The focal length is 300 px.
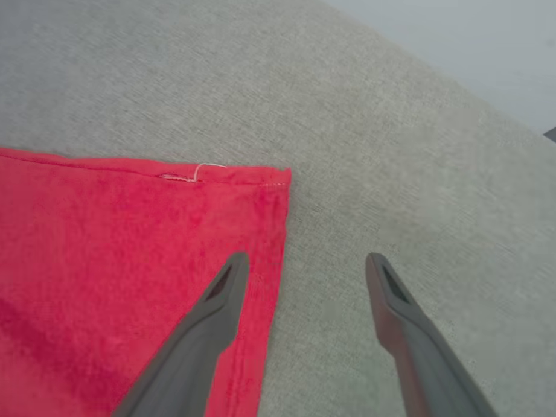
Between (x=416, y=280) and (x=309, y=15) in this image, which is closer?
(x=416, y=280)

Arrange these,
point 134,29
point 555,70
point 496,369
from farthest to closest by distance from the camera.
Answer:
point 555,70 → point 134,29 → point 496,369

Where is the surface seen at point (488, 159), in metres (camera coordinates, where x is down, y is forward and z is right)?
(-0.037, 0.209, 0.155)

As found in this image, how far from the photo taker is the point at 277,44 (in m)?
0.23

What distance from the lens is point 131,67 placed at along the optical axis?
0.22 meters

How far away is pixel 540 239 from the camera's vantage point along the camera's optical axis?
0.19 metres

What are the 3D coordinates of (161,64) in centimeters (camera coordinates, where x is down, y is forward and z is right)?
(-9.8, 21.8, -7.9)

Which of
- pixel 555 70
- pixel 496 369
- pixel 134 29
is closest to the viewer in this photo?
pixel 496 369

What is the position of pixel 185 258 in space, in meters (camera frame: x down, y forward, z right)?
(0.030, 0.181, -0.054)

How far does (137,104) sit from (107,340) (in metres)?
0.15

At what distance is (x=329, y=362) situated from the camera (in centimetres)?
16.8

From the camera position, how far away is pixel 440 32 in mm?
369

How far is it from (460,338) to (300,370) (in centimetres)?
10.3

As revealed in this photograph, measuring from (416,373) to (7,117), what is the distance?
0.881ft

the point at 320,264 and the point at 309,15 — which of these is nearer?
the point at 320,264

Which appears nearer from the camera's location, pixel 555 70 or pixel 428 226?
pixel 428 226

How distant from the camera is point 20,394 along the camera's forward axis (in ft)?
0.52

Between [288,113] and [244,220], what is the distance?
0.08 metres

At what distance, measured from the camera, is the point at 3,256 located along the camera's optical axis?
0.602 ft

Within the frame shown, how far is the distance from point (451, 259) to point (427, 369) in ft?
0.49

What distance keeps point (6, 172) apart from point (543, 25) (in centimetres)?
48.9

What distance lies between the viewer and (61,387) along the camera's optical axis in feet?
0.53

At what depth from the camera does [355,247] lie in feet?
0.61
